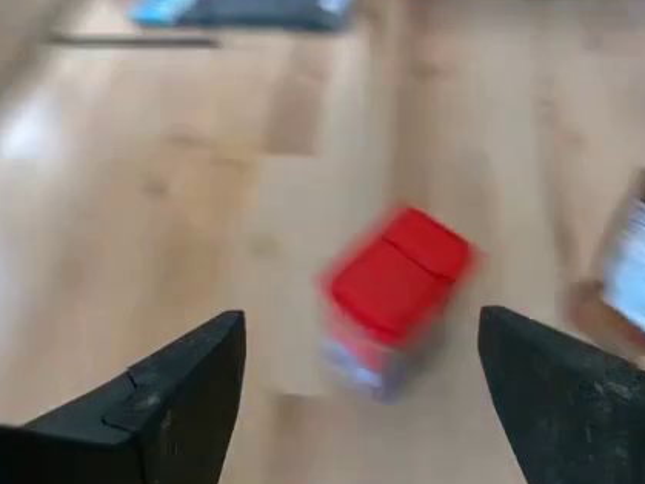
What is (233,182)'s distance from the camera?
0.37 meters

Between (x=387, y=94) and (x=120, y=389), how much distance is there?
1.251 ft

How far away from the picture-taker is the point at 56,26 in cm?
50.3

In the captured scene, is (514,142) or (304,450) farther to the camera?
(514,142)

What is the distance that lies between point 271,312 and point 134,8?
37.9cm

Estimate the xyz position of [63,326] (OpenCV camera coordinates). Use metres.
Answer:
(-0.162, 0.052, 0.306)

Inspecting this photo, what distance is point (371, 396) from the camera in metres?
0.27

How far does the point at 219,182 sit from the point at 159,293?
0.10 meters

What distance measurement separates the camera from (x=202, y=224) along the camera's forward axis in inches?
13.60

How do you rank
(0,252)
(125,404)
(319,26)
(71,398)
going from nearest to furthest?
(125,404), (71,398), (0,252), (319,26)

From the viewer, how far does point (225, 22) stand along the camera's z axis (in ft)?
1.59

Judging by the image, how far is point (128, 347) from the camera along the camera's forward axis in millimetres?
296

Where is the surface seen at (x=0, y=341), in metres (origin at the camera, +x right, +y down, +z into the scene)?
(-0.200, 0.062, 0.302)

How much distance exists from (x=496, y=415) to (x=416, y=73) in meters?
0.29

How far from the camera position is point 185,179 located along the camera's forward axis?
37.1 cm

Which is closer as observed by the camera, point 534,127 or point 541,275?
point 541,275

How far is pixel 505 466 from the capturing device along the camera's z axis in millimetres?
249
